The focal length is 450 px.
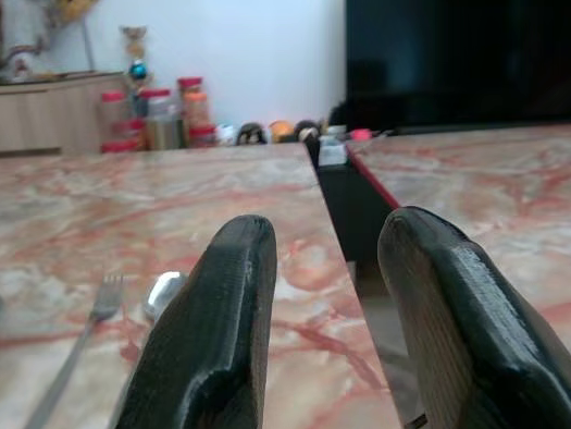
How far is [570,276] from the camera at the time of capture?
0.399 meters

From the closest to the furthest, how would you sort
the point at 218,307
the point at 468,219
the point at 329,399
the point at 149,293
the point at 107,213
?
the point at 218,307 → the point at 329,399 → the point at 149,293 → the point at 468,219 → the point at 107,213

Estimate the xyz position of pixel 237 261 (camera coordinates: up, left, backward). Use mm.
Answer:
(-8, 8, -74)

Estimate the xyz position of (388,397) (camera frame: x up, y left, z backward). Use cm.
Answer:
(-11.5, -6.5, -28.0)

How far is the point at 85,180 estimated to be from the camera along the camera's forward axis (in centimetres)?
84.5

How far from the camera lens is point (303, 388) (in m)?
0.292

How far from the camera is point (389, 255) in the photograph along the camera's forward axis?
10.1 cm

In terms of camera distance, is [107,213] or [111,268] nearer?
[111,268]

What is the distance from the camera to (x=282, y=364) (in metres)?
0.316

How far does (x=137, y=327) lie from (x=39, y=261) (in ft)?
0.683

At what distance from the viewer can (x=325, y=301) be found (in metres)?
0.388

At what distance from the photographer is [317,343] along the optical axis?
1.096 feet

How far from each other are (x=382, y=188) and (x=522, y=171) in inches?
9.90

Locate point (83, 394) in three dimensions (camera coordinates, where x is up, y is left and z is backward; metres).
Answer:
(-0.119, 0.134, -0.301)

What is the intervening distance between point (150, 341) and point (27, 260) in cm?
52.0

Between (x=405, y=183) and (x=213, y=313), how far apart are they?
673 millimetres

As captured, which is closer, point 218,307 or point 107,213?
point 218,307

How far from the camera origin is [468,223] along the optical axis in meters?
0.527

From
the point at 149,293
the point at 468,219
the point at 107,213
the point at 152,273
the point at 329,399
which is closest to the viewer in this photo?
the point at 329,399

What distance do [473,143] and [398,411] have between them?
2.630 feet

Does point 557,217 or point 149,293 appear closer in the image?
point 149,293

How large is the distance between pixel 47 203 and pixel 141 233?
259mm

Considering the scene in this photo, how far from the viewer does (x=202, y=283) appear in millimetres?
70
